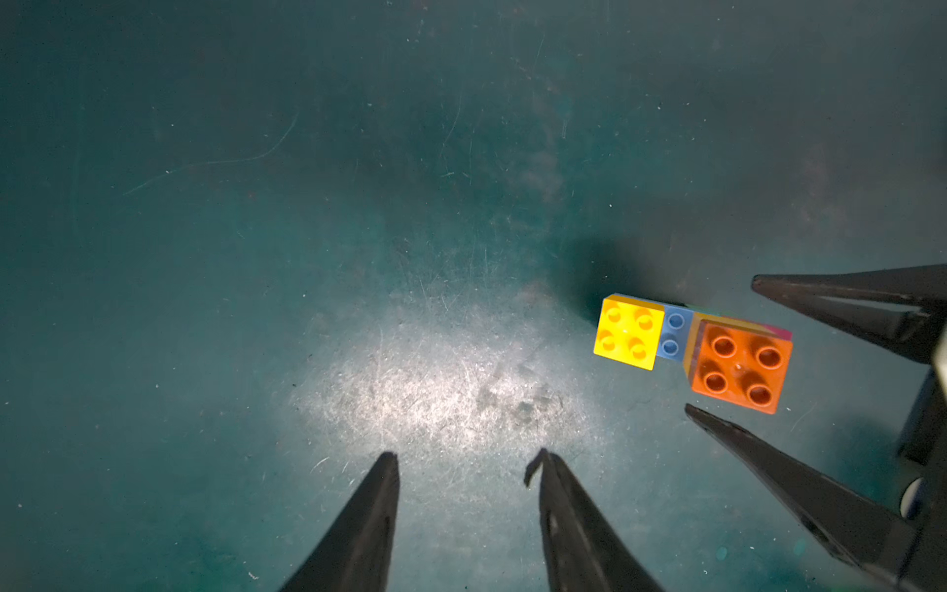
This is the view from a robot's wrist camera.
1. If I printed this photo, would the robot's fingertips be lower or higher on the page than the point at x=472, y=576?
Higher.
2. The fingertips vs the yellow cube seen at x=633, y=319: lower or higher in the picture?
Lower.
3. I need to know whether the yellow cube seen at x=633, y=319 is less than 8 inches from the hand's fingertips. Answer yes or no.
Yes.
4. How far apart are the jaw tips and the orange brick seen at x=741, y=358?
Approximately 5.5 inches.
